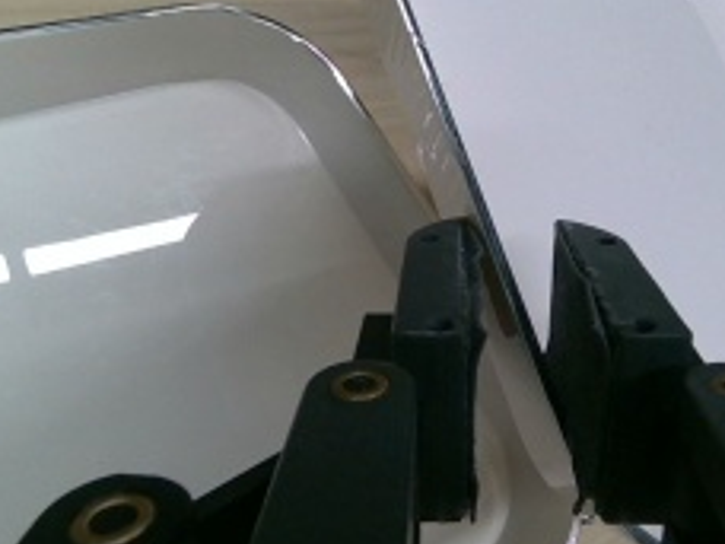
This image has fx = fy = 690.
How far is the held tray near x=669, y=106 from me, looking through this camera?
6.7 in.
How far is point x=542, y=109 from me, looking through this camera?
6.2 in.
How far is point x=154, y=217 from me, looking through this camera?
6.5 in.
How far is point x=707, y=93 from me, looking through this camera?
7.0 in.
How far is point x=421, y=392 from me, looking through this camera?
3.0 in.
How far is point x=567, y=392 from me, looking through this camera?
3.4 in.
